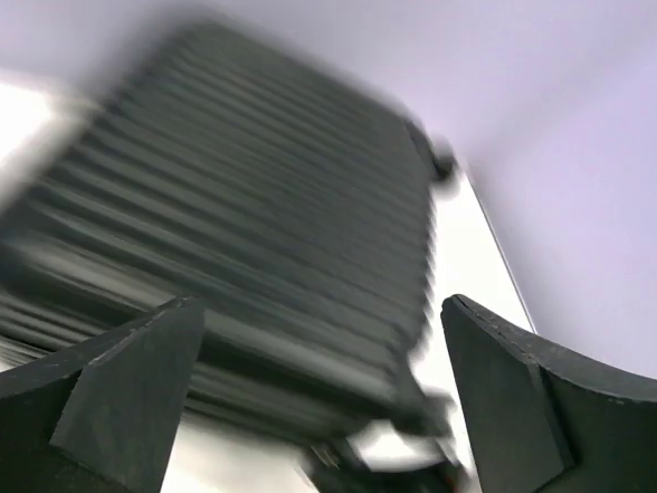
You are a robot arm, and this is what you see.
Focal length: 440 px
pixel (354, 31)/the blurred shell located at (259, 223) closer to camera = The blurred shell located at (259, 223)
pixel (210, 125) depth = 39.6 centimetres
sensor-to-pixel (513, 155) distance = 94.0 centimetres
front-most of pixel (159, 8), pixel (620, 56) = Pixel (159, 8)
